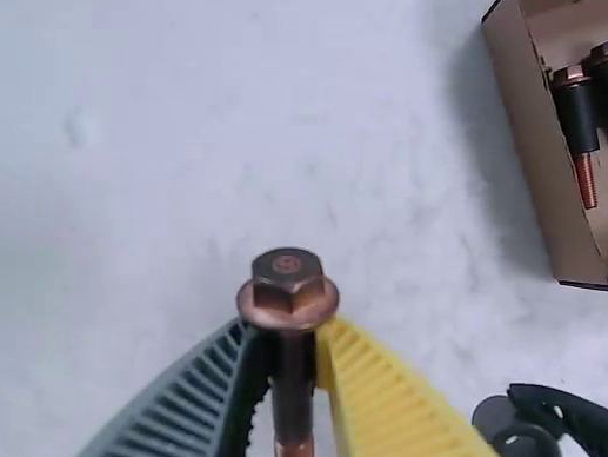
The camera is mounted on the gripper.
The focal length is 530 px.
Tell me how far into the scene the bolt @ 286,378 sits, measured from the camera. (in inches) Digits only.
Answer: 4.9
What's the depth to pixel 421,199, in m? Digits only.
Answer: 0.286
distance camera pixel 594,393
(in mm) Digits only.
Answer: 279
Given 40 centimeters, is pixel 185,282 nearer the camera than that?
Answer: yes
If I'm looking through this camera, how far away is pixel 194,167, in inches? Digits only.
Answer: 11.4
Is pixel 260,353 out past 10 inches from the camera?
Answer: no
